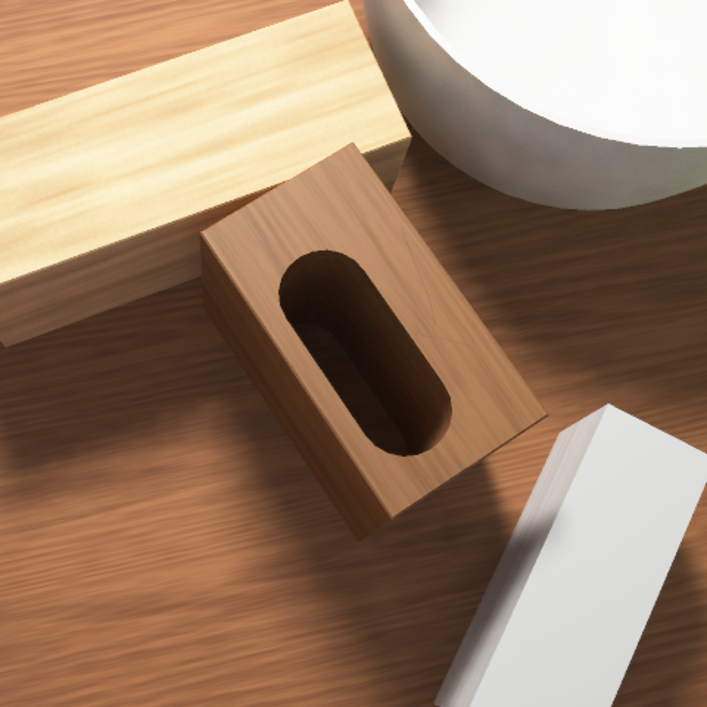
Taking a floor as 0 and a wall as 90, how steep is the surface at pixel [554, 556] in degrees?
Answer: 0
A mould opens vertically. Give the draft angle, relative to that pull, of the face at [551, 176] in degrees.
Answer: 8
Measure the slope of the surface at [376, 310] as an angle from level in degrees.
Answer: 90
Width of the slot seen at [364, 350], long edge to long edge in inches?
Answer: 0.9
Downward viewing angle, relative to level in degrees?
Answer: 74
